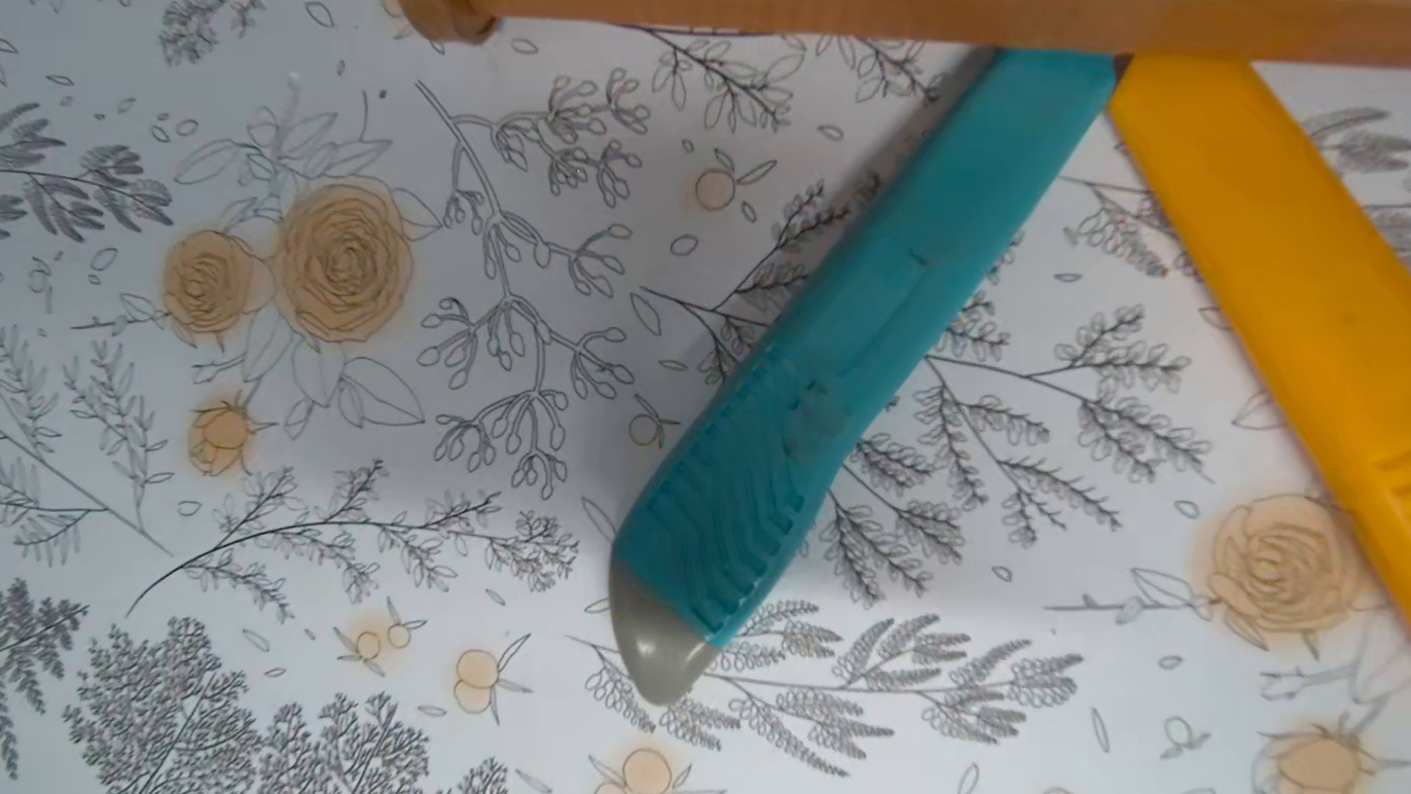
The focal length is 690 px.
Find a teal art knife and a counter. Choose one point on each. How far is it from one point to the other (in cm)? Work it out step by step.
Teal art knife: pixel (857, 379), depth: about 14.4 cm
Counter: pixel (55, 502), depth: about 20.0 cm
Difference across the image: about 21.4 cm
Depth difference = 20.0 - 14.4 = 5.6 cm
Total distance = sqrt(difference across the image^2 + depth difference^2) = sqrt(21.4^2 + 5.6^2) = 22.1 cm
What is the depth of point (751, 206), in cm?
16.1
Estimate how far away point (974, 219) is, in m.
0.140
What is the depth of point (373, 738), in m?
0.180
